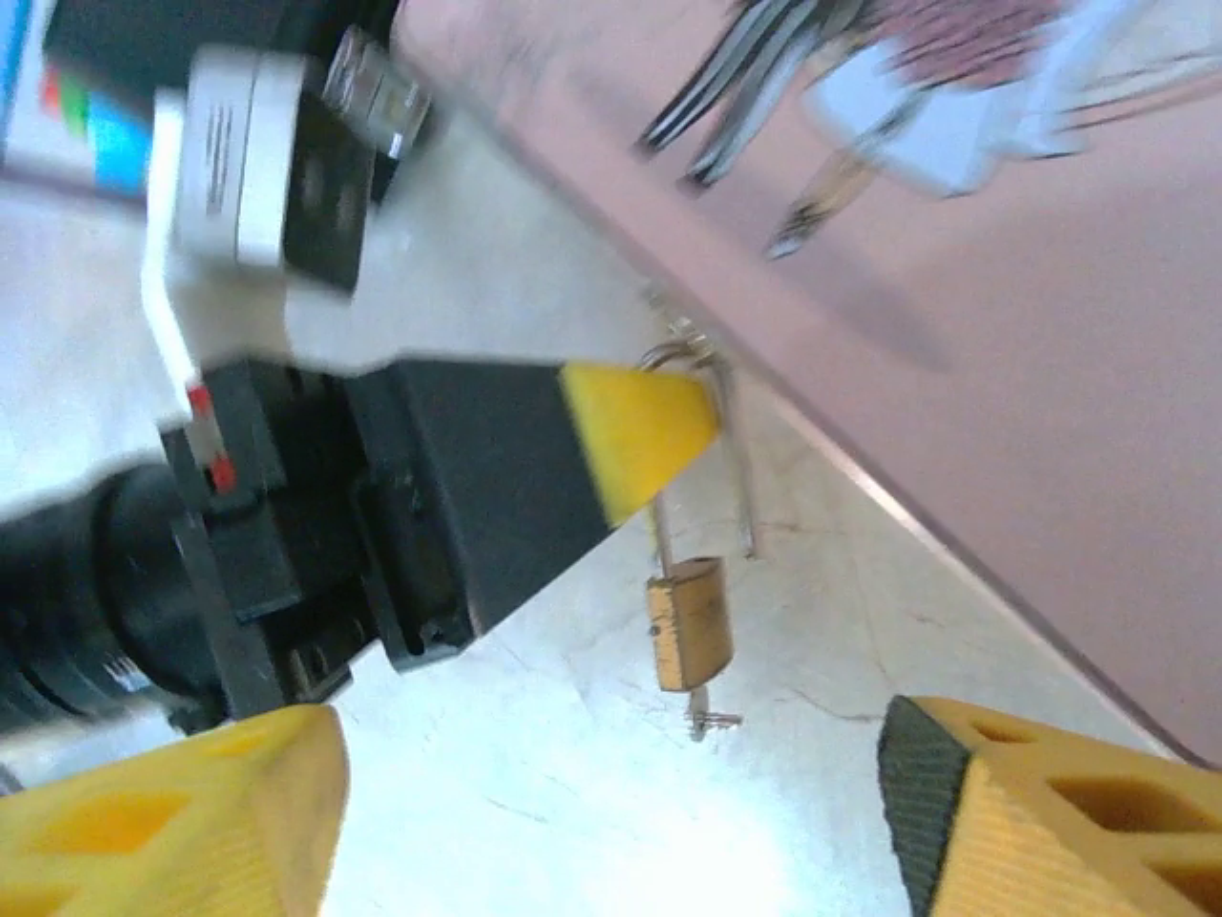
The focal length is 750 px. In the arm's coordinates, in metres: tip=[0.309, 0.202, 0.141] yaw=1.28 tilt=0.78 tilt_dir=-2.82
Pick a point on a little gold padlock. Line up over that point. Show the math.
Little gold padlock: pixel (688, 621)
Where the gripper would land: (848, 649)
Error right in the picture ≈ -0.023 m
Error up in the picture ≈ 0.010 m
Picture right, in the arm's axes = (cos(yaw), sin(yaw)) = (cos(1.28), sin(1.28)) = (0.287, 0.958)
Picture up, in the arm's axes = (-sin(yaw), cos(yaw)) = (-0.958, 0.287)
Move = error right × picture right + error up × picture up = -0.023 × (0.287, 0.958) + 0.010 × (-0.958, 0.287) = (-0.016, -0.019) m
New position = tip + move = (0.309, 0.202) + (-0.016, -0.019) = (0.293, 0.183) m
Distance to move = √((-0.016)² + (-0.019)²) = 0.025 m
Already lined up (within 0.02 m)? 0.025 ≥ 0.02, so no
